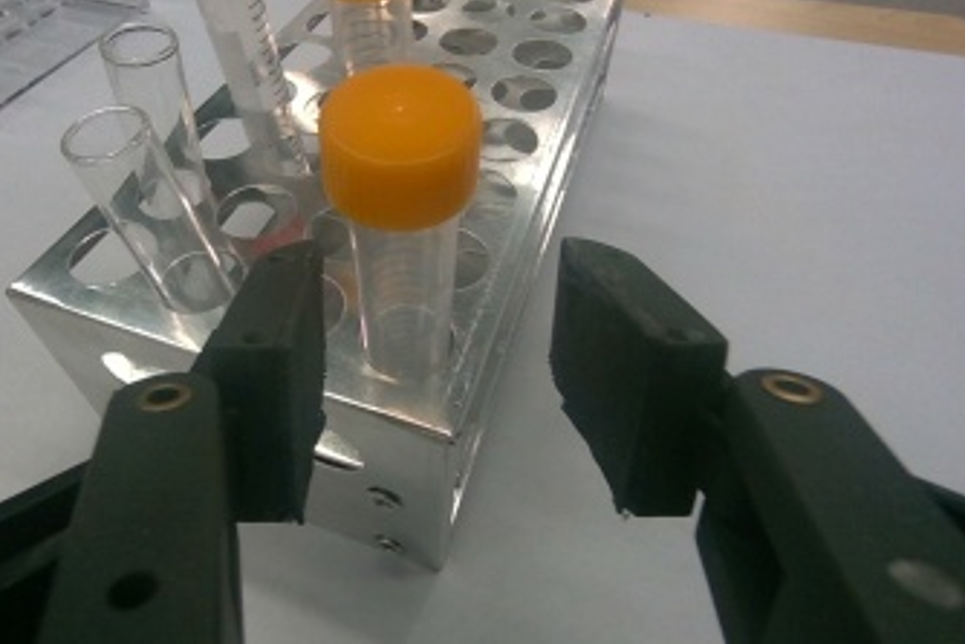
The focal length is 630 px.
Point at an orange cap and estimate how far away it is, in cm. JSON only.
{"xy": [403, 114], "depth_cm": 7.8}
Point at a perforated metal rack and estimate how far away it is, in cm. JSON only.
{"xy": [515, 10], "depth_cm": 21.3}
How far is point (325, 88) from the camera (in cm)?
18.2
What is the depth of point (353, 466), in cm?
13.6
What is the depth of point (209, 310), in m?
0.13
